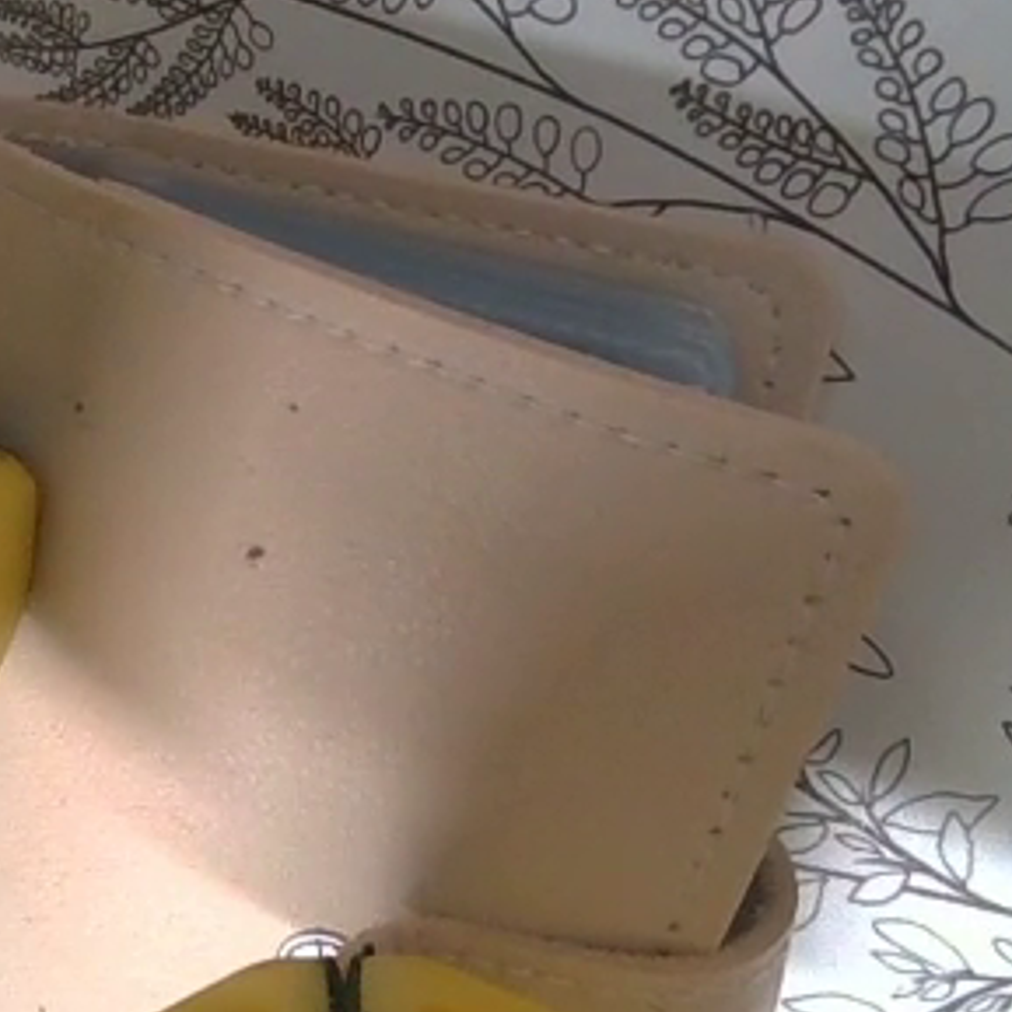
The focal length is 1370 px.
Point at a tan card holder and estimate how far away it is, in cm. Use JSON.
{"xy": [460, 569], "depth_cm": 8.7}
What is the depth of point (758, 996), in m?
0.096
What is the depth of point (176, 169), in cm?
10.9
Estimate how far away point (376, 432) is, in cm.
8.7
